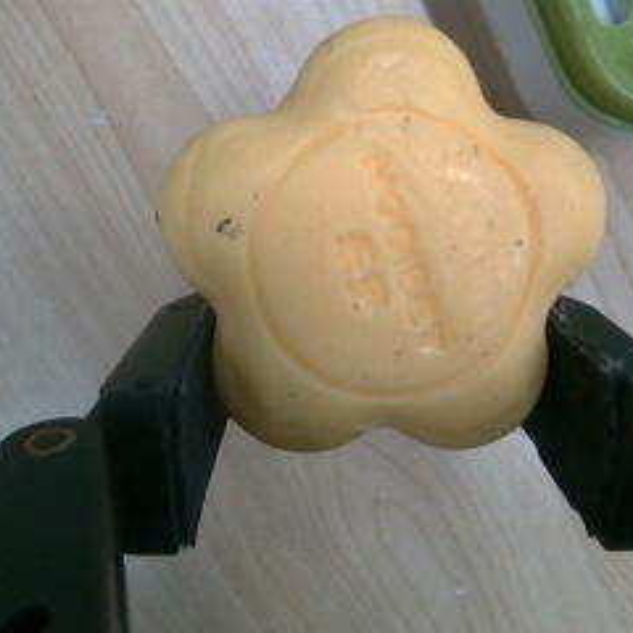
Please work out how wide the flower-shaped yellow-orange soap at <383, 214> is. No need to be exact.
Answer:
5 centimeters.
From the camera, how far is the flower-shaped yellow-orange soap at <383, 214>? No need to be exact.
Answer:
6 centimeters.
